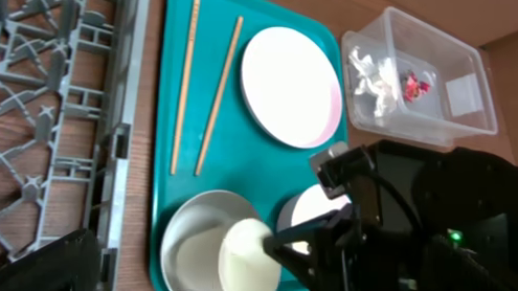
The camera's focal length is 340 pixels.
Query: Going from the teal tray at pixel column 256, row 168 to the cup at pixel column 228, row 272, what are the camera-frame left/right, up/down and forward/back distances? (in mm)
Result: 22 mm to the left, 75 mm down and 150 mm back.
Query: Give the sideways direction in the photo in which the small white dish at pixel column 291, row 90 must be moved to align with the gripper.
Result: Left.
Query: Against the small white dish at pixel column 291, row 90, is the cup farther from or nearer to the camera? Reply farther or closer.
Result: Closer.
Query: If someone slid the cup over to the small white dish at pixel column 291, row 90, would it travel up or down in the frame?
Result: Up.
